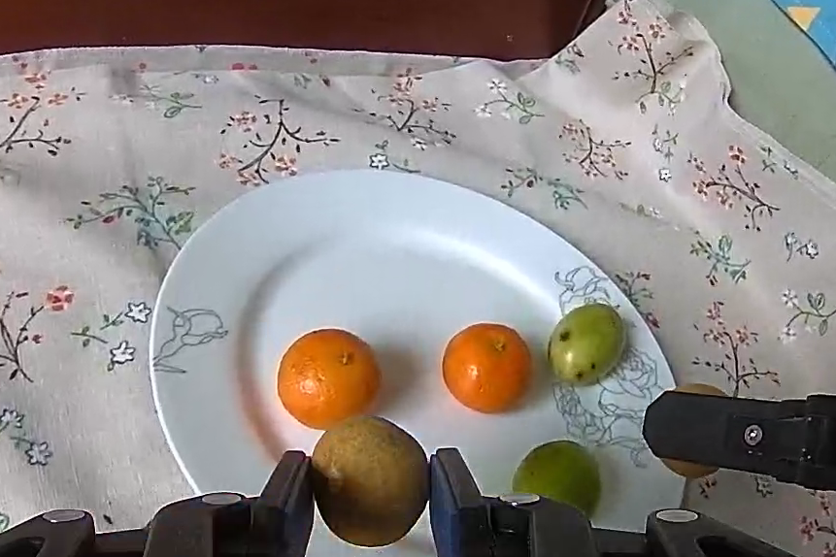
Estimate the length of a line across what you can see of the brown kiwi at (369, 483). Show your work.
True size ≈ 2.7 cm
Endpoints: (369, 415), (369, 547)
Size in the image = 547 - 415 = 132 px
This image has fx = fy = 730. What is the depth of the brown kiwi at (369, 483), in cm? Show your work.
Depth = focal length · true size / size in the image = 730 · 2.7 / 132 = 14.9 cm
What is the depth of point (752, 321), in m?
0.352
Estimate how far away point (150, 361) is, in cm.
22.0
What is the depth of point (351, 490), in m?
0.137
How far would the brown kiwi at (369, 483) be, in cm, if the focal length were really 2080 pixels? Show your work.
Depth = focal length · true size / size in the image = 2080 · 2.7 / 132 = 42.5 cm
